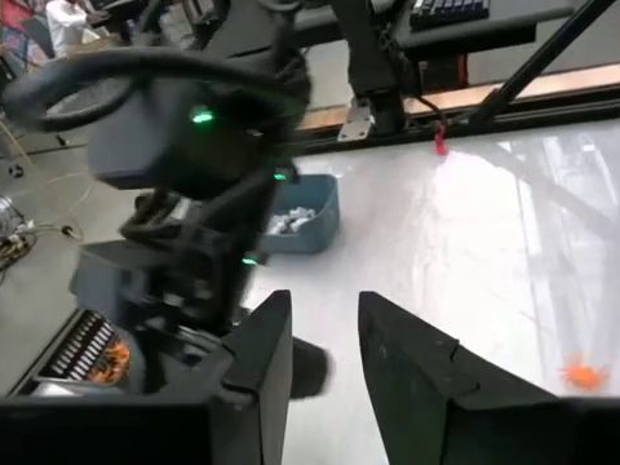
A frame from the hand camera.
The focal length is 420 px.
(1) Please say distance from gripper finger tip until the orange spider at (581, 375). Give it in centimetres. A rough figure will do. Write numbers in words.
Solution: thirty-two centimetres
